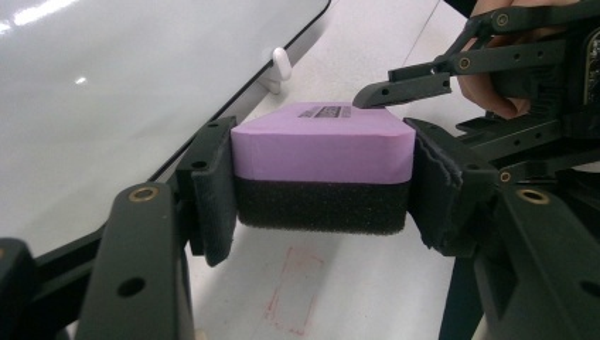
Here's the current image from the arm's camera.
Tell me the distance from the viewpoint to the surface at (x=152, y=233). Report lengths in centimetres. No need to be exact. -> Close to 6 centimetres.
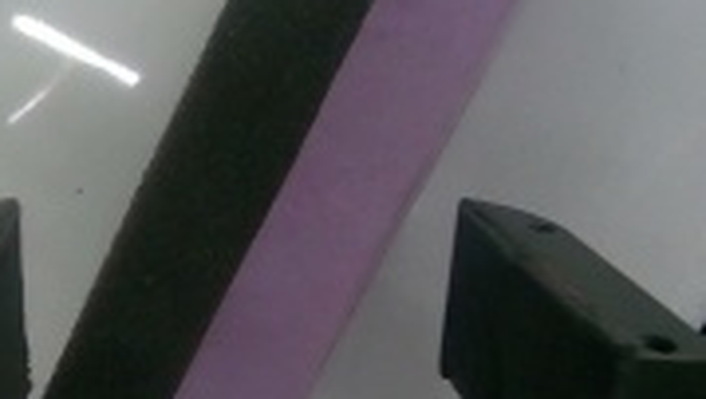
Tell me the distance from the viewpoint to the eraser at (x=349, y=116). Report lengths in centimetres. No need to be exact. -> Close to 10 centimetres.
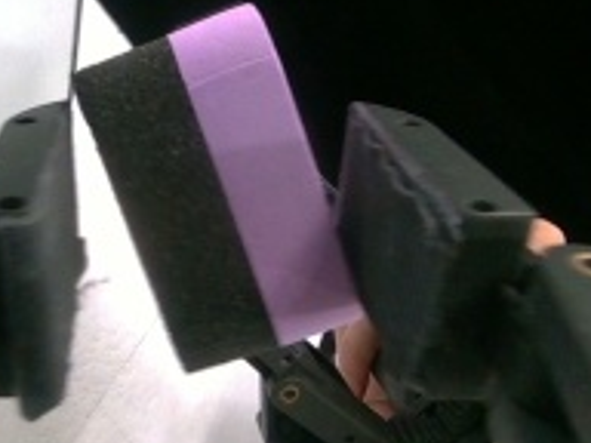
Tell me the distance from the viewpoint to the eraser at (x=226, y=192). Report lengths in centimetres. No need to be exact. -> Close to 13 centimetres.
